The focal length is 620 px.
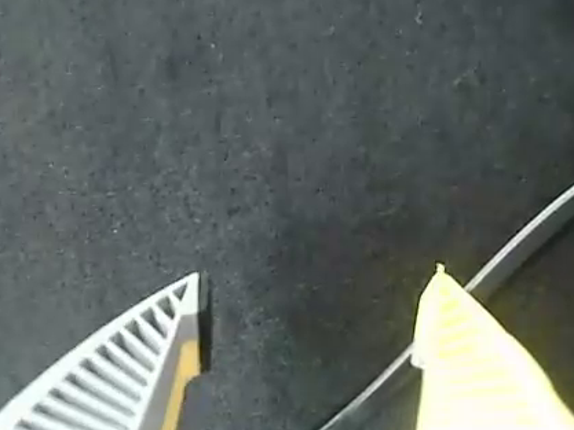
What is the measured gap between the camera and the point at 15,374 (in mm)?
153

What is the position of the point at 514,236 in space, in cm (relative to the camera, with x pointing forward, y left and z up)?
(12.8, -4.5, -0.4)

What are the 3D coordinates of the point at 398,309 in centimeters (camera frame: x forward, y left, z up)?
(13.3, -2.3, -2.0)

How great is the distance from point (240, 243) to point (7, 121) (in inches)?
2.69

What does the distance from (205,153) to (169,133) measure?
0.010 metres

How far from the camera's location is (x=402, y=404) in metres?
0.133

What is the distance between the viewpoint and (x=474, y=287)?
0.424 feet

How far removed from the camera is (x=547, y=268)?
0.416 ft

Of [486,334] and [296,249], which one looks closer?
[486,334]

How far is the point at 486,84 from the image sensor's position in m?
0.129

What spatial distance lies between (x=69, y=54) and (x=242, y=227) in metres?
0.061

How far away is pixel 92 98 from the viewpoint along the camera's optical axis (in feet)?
0.484

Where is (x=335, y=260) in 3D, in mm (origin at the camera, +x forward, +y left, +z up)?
(136, -10, -10)

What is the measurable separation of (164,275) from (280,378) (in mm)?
35

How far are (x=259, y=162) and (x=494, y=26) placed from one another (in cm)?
5.5

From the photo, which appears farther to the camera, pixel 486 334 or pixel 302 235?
pixel 302 235

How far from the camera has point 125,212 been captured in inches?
5.75

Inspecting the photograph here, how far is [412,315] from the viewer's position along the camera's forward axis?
5.20 inches

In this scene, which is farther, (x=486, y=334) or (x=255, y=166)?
(x=255, y=166)

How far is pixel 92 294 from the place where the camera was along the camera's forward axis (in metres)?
0.148

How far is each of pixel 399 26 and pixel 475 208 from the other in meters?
0.041
